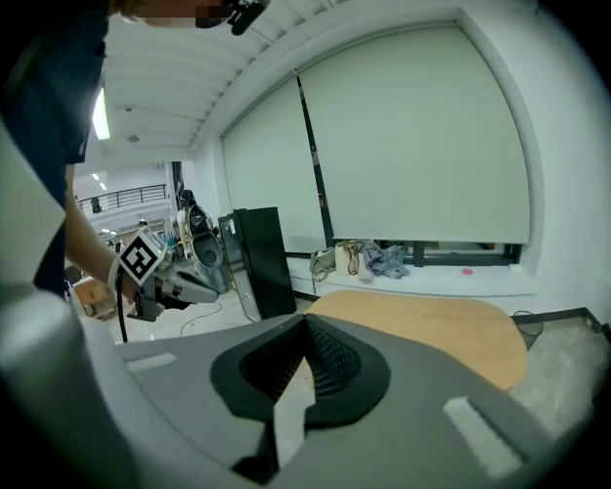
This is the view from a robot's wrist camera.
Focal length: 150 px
Please determine how far apart the point at (x=364, y=288) and the table at (x=431, y=327) are. Give it in inches. A rough figure will do. Spell it out.
Answer:
Twenty-four inches.
Please estimate how far the point at (x=181, y=144) lies from the point at (x=426, y=326). Give it in inches. A rough figure will do. Spell it out.
Answer:
One hundred seventy-nine inches.
Looking at this photo, would you say the point at (x=426, y=326) is nearer to the camera than the point at (x=402, y=136)? Answer yes or no.
Answer:
Yes.
Distance of the point at (x=402, y=136) relative to the point at (x=280, y=263) (inches)? A rough figure will do. Spell it out.
Answer:
Fifty-five inches.
how far away is the point at (x=286, y=223) from the point at (x=232, y=126)
Give it in inches. A rough figure will do. Spell it out.
Answer:
Seventy-nine inches.
Estimate the camera's range to the table at (x=431, y=327). Give it in inches. A rough figure will do. Spell it out.
Answer:
Eighteen inches.
From the camera, how far is the point at (x=181, y=144) (inches)? A rough figure will do. Spell it out.
Answer:
Ninety-two inches.
Is the point at (x=364, y=288) nearer to the point the photo was taken from than the point at (x=280, y=263)? Answer yes or no.
Answer:
Yes.
